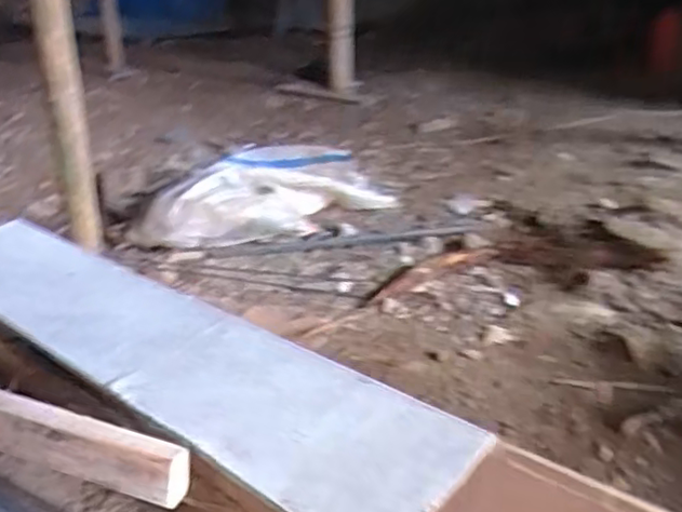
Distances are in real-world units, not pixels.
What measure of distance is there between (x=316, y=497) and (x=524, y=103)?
188.7cm

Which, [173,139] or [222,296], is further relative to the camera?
[173,139]

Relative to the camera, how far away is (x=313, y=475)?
808mm

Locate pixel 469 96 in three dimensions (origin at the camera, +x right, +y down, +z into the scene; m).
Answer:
(0.447, -0.566, 2.432)

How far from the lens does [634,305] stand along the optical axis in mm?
1348

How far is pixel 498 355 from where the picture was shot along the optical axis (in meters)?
1.26

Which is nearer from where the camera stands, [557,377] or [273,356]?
[273,356]

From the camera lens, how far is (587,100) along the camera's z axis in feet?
7.48

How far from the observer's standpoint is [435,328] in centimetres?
135.6

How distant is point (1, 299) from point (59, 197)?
0.82 metres

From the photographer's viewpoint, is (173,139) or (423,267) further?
(173,139)

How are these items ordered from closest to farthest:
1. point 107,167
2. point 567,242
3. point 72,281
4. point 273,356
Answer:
1. point 273,356
2. point 72,281
3. point 567,242
4. point 107,167

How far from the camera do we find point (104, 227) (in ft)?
5.44

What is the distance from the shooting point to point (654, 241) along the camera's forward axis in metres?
1.44

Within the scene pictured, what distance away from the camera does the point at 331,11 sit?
2346mm

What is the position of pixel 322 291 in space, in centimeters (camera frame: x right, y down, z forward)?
(-4.4, 7.5, 151.0)

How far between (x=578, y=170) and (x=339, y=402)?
1276mm

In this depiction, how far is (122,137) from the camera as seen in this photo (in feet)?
7.60

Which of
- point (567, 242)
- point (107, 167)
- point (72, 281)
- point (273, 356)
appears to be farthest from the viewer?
point (107, 167)

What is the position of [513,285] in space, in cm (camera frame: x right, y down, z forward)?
(35.2, 5.7, 147.1)

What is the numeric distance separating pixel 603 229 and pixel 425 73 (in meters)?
1.30

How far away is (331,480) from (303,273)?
0.79 m

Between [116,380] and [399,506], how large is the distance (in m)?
0.42
